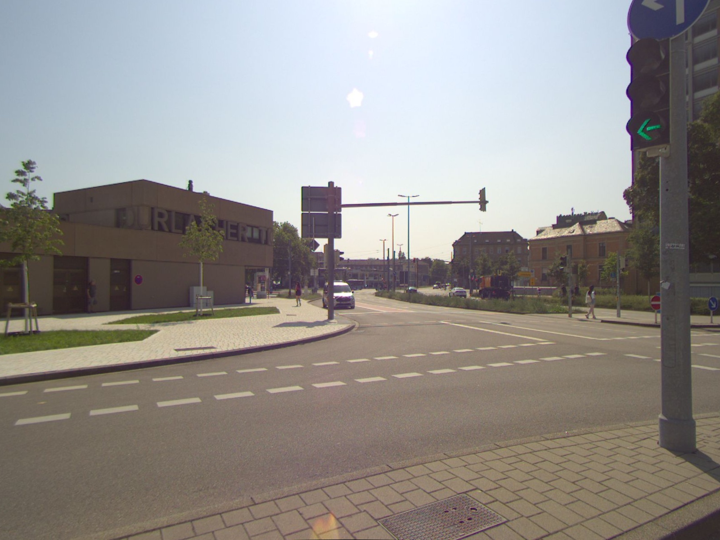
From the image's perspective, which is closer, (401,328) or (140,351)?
(140,351)

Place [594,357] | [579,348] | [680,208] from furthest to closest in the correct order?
1. [680,208]
2. [579,348]
3. [594,357]

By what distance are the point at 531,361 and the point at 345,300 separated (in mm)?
22413

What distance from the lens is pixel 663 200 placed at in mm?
37307

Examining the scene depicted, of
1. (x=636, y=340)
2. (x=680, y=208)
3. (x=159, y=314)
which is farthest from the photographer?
(x=680, y=208)

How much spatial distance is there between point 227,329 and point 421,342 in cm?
646

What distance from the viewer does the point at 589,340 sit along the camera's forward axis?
36.5ft

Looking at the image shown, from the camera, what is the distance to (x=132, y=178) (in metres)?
26.5

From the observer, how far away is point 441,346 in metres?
9.93

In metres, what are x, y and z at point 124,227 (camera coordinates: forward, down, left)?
(25.27, -2.36, 13.57)

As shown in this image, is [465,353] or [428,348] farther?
[428,348]

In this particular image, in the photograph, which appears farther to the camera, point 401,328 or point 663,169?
point 663,169

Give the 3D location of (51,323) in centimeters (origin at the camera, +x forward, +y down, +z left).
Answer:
(1731, 203, 1224)

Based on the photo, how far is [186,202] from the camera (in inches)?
1165

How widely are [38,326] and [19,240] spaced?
12.4 feet

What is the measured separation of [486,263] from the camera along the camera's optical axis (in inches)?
2750

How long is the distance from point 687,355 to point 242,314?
16.6 metres

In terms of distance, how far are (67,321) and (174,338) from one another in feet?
30.8

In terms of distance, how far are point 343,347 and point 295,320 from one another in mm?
6978

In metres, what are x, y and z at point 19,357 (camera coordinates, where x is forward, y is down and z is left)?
(8.65, 1.67, 6.78)

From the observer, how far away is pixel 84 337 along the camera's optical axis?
12.2m

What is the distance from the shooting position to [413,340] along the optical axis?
11.1m

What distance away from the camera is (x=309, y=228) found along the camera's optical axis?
20.9 metres
